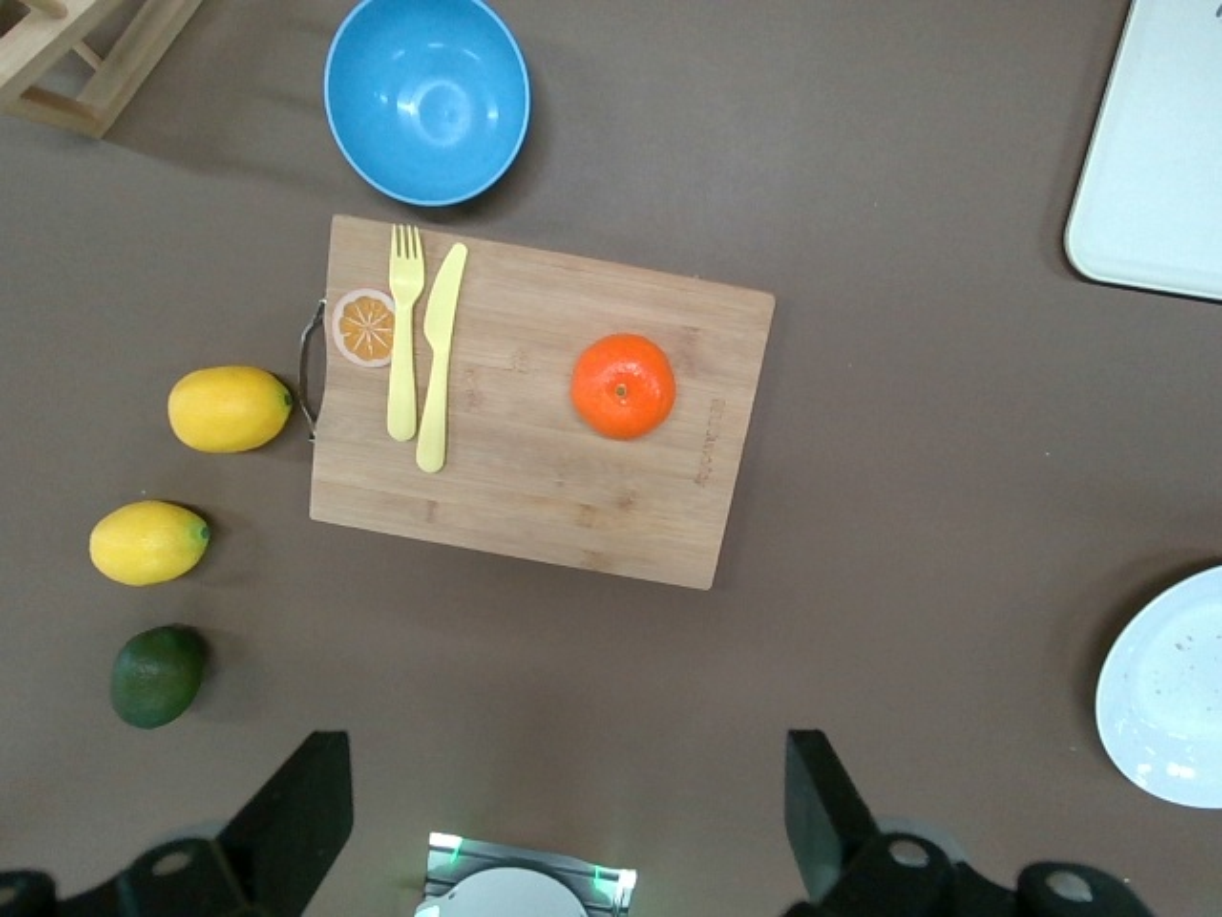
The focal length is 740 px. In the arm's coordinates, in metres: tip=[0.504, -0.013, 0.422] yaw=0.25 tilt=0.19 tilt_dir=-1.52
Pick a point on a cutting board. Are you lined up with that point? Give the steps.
Cutting board: at (531, 486)
Spot straight below the gripper: (621, 412)
Error right in the image ≈ -0.073 m
Error up in the image ≈ -0.068 m
Image right, in the arm's axes = (cos(yaw), sin(yaw)) = (cos(0.25), sin(0.25)) = (0.969, 0.247)
Image up, in the arm's axes = (-sin(yaw), cos(yaw)) = (-0.247, 0.969)
Move = error right × image right + error up × image up = -0.073 × (0.969, 0.247) + (-0.068) × (-0.247, 0.969) = (-0.054, -0.084) m
New position = tip + move = (0.504, -0.013) + (-0.054, -0.084) = (0.450, -0.097) m
Distance to move = √((-0.054)² + (-0.084)²) = 0.100 m
Lined up (within 0.02 m)? 0.100 ≥ 0.02, so no
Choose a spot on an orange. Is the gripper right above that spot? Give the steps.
Orange: at (621, 386)
Spot straight below the gripper: (621, 412)
Error right in the image ≈ 0.001 m
Error up in the image ≈ 0.018 m
Image right, in the arm's axes = (cos(yaw), sin(yaw)) = (cos(0.25), sin(0.25)) = (0.969, 0.247)
Image up, in the arm's axes = (-sin(yaw), cos(yaw)) = (-0.247, 0.969)
Move = error right × image right + error up × image up = 0.001 × (0.969, 0.247) + 0.018 × (-0.247, 0.969) = (-0.003, 0.018) m
New position = tip + move = (0.504, -0.013) + (-0.003, 0.018) = (0.501, 0.005) m
Distance to move = √((-0.003)² + 0.018²) = 0.018 m
Lined up (within 0.02 m)? 0.018 < 0.02, so yes
